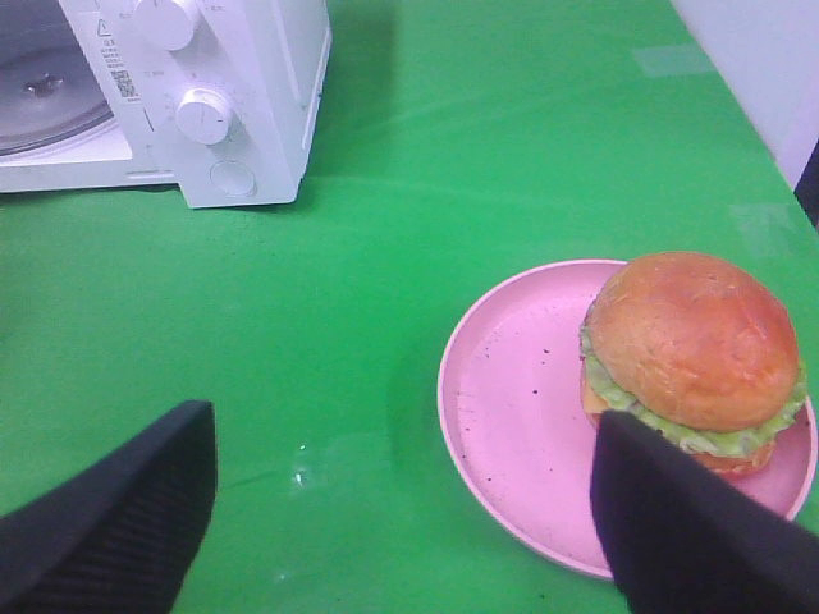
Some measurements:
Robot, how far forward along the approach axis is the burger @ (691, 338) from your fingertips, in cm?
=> 17.8
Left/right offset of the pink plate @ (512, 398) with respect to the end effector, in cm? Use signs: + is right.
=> 7.0
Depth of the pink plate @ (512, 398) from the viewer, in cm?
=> 40.3
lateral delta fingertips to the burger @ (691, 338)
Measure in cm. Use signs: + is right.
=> 14.0
